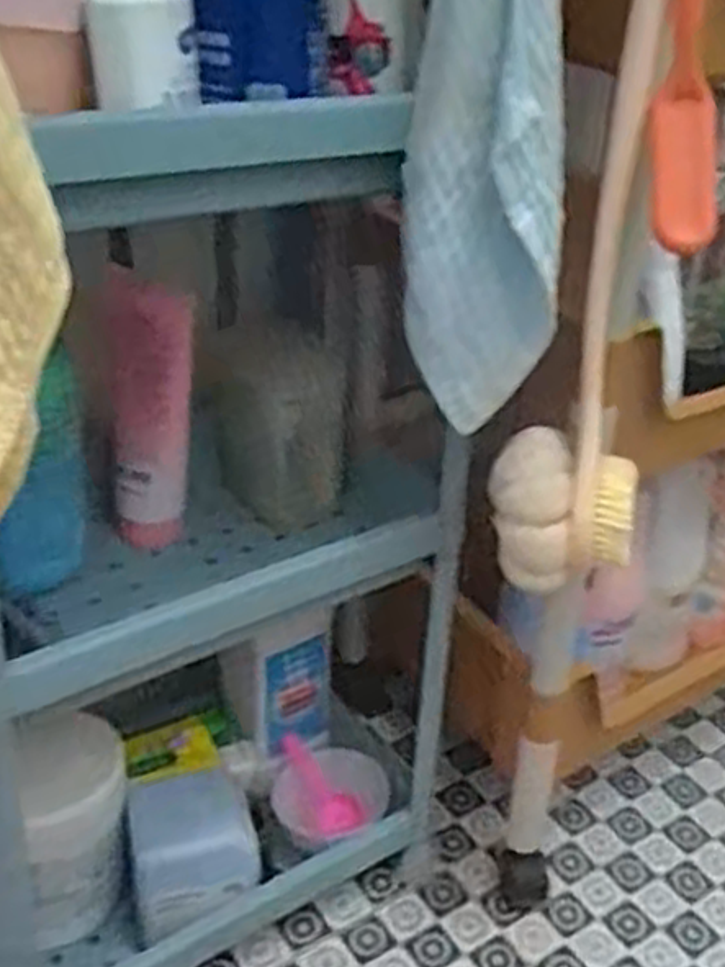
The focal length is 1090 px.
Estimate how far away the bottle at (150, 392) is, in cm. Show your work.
Opposite edges: (150, 280), (141, 549)
Real size ≈ 18.7 cm
Size in the image = √((150 - 141)² + (549 - 280)²) = 269 px
Distance = focal length × real size / size in the image = 1090 × 18.7 / 269 = 75.8 cm
